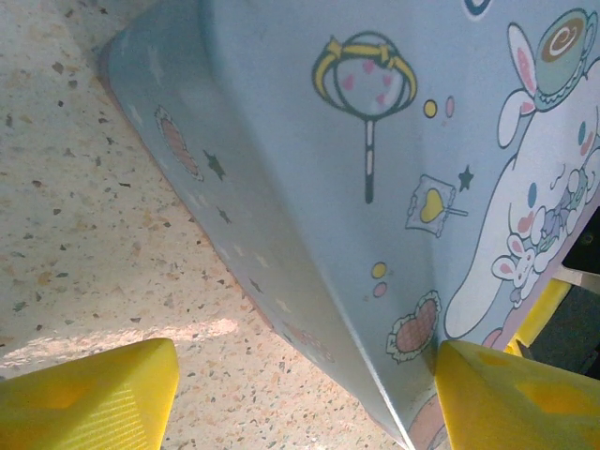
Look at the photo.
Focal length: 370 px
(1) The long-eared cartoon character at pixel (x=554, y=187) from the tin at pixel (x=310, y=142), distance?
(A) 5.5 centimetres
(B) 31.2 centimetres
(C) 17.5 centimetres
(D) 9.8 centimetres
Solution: D
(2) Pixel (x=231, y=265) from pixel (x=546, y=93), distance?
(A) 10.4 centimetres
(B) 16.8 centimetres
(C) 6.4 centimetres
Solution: A
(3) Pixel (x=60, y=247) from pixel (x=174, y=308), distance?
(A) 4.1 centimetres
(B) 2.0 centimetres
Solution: A
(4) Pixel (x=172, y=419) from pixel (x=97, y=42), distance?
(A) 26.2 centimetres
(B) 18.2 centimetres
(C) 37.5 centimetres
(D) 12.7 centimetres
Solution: D
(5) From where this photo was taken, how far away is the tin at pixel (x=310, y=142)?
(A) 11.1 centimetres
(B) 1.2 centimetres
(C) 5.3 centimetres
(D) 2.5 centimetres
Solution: C
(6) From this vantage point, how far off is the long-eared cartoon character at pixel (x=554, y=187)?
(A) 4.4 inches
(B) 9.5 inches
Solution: A
